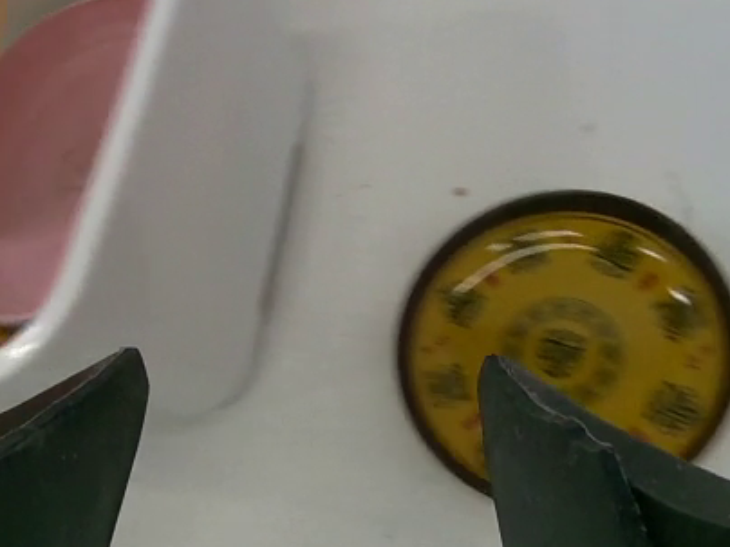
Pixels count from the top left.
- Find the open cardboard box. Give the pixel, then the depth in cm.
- I can't answer that: there isn't an open cardboard box in the photo.
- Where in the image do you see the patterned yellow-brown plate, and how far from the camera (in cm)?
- [570, 334], 33cm
